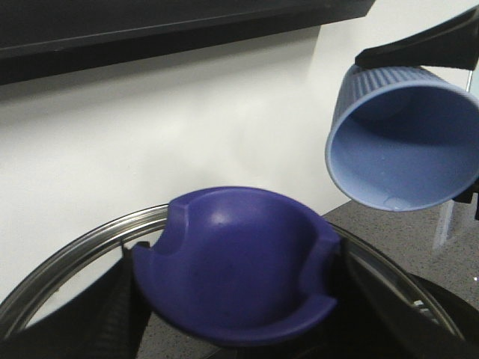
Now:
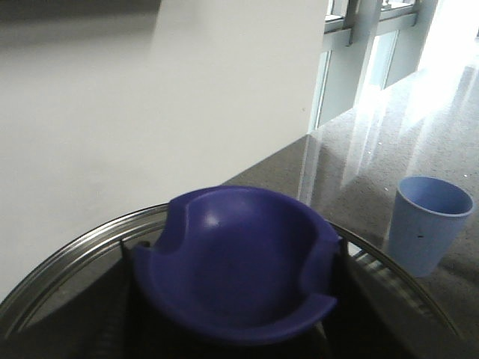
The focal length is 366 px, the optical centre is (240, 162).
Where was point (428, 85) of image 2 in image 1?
out of view
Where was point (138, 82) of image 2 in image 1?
[296, 101]
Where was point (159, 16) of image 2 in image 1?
[318, 41]
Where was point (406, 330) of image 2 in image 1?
on the gripper
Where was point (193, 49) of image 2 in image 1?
[344, 68]
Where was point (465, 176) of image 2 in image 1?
out of view
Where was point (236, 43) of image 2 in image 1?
hidden
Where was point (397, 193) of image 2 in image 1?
out of view
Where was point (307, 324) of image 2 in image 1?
on the gripper
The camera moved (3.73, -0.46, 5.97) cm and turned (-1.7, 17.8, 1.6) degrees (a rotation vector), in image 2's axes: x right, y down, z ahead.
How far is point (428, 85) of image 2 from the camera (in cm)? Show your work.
Match in image 1: out of view, so can't triangulate
Depth ≈ 112.7 cm
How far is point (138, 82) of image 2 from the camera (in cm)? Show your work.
Match in image 1: (296, 101)
Lens distortion: small
Without the rotation = (296, 101) rotated by (1.7, -17.8, -1.6) degrees = (179, 90)
Parallax in x = 179 - 138 = 41 px
Pixels from centre = 179 - 240 = -61 px
Depth = (focal length * move right - pixels from centre * move ahead) / parallax = (366 * 3.73 - (-61) * 5.97) / 41 = (1365.18 - (-364.17)) / 41 = 1729.35 / 41 = 42.2 cm
